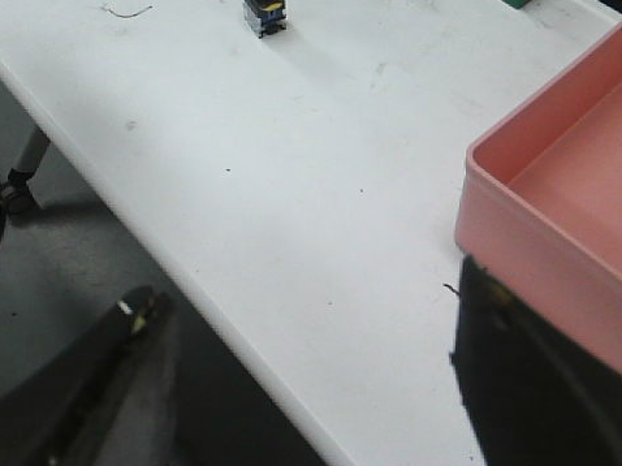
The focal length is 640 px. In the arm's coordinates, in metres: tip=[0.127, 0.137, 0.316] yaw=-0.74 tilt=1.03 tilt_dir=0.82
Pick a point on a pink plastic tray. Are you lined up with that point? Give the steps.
Pink plastic tray: at (592, 199)
Where the gripper would land, going straight down: below the picture
Gap right in the picture ≈ 0.218 m
Gap up in the picture ≈ 0.227 m
Picture right, in the arm's axes = (cos(yaw), sin(yaw)) = (cos(-0.74), sin(-0.74)) = (0.738, -0.674)
Picture up, in the arm's axes = (-sin(yaw), cos(yaw)) = (0.674, 0.738)
Move = gap right · picture right + gap up · picture up = 0.218 · (0.738, -0.674) + 0.227 · (0.674, 0.738) = (0.314, 0.021) m
Goal = tip + move = (0.127, 0.137) + (0.314, 0.021) = (0.441, 0.158) m
Length of the move = √(0.314² + 0.021²) = 0.315 m
Lined up (within 0.02 m)? 0.315 ≥ 0.02, so no
